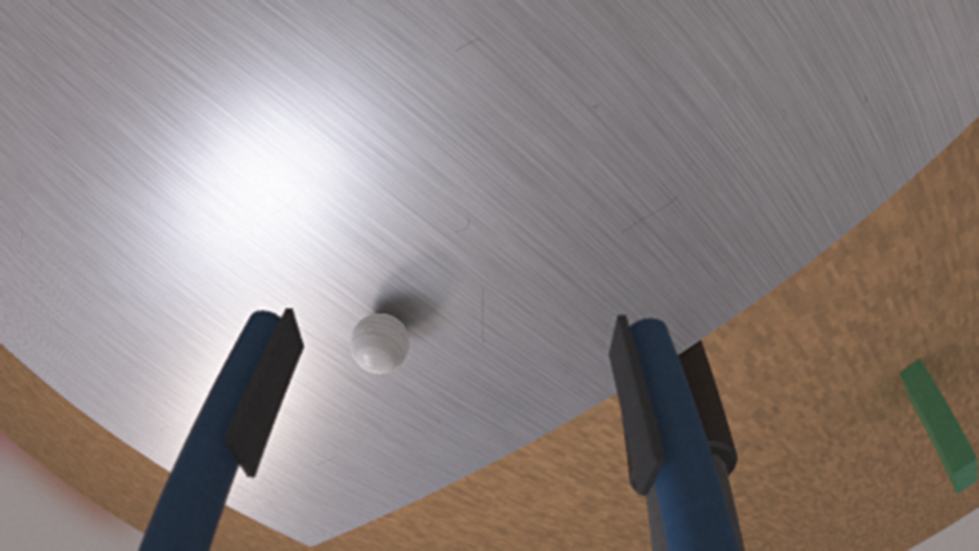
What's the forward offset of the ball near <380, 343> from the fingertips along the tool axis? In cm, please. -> 10.3 centimetres
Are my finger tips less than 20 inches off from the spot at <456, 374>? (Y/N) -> Y
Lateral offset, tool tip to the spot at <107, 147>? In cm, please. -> 23.1 centimetres to the left
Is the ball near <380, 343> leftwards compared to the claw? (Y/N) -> Y
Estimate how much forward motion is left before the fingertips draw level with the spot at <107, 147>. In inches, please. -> 5.6 inches
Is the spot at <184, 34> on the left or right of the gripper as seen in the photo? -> left
